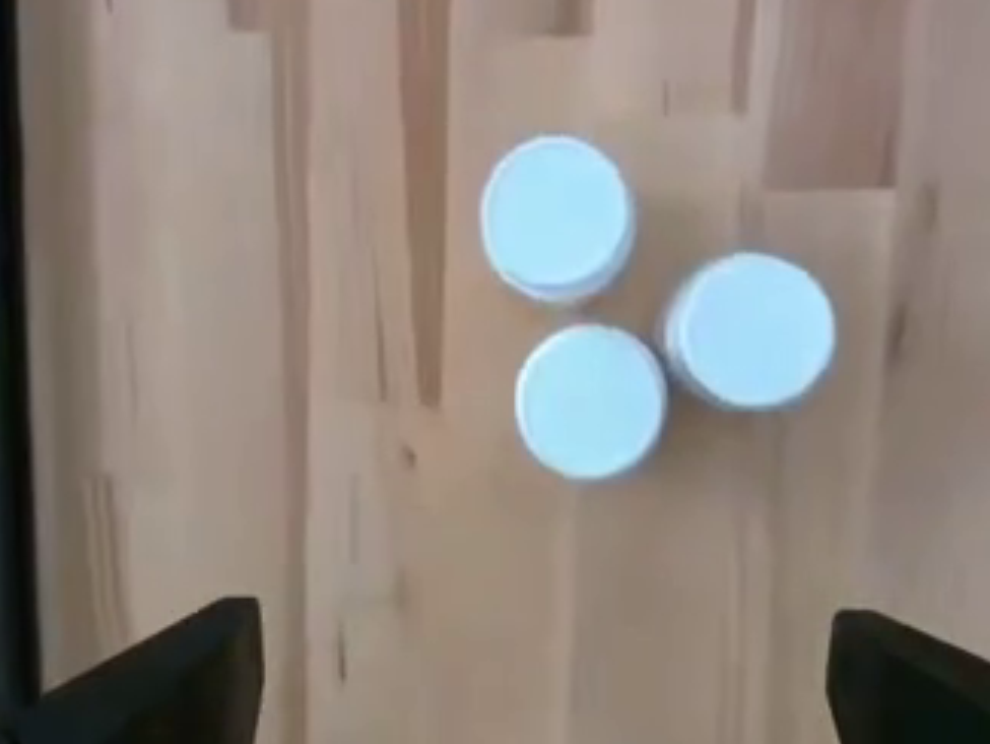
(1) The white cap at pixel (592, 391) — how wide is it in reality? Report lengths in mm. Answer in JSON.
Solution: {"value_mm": 36}
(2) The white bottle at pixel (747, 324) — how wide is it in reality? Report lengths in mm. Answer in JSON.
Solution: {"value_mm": 39}
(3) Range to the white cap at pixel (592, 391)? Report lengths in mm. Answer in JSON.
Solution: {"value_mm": 242}
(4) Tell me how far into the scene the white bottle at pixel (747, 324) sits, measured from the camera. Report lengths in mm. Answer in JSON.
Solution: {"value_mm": 236}
